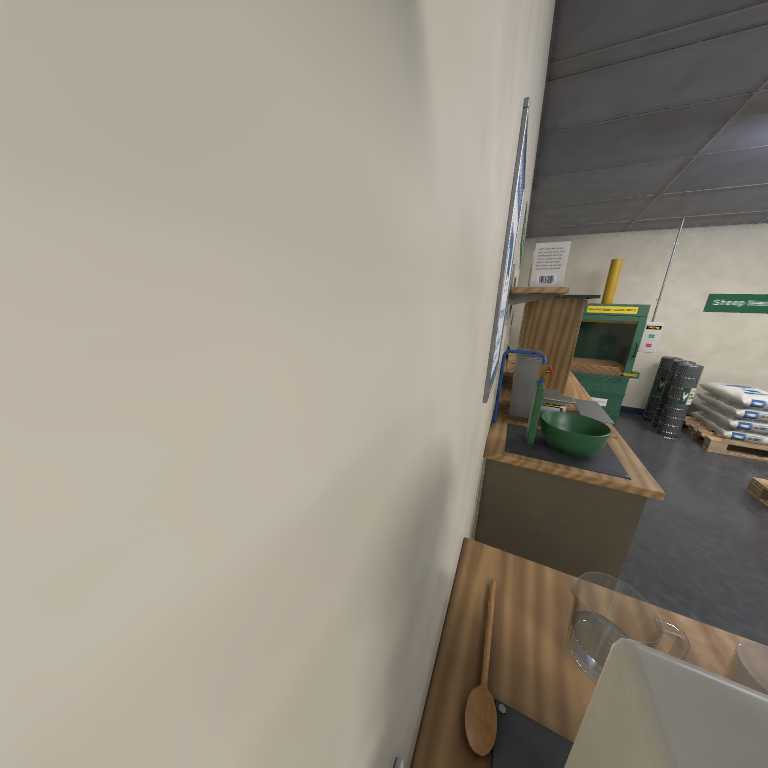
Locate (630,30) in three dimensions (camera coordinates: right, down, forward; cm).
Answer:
(125.4, -179.9, 139.4)

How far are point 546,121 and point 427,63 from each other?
2.882 m

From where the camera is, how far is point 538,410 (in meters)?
1.258

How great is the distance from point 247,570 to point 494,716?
26.01 inches

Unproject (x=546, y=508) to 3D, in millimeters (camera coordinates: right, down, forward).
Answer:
(722, 553, 1217)

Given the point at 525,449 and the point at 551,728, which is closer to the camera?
the point at 551,728

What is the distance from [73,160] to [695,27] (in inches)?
107.40

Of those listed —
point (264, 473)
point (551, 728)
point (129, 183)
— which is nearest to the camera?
point (129, 183)

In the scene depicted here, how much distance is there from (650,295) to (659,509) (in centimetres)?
299.9

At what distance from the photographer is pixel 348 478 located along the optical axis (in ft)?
0.336

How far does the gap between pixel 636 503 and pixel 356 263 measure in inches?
58.21

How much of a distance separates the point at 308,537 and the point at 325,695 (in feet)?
0.276

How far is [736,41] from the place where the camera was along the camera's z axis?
1429 millimetres

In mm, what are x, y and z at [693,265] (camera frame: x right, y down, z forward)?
(3888, -1489, 3442)

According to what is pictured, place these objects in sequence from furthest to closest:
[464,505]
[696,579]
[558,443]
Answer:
1. [696,579]
2. [558,443]
3. [464,505]

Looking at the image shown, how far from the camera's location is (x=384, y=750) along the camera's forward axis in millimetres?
233

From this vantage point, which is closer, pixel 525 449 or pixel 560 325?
pixel 525 449

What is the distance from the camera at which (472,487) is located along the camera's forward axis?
2.882ft

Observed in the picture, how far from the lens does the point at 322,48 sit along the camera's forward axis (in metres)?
0.061

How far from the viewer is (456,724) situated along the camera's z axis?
0.444 m

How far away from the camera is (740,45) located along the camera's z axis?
1445 mm

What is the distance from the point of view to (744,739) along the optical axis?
14.2 centimetres

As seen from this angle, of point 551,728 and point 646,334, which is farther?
point 646,334
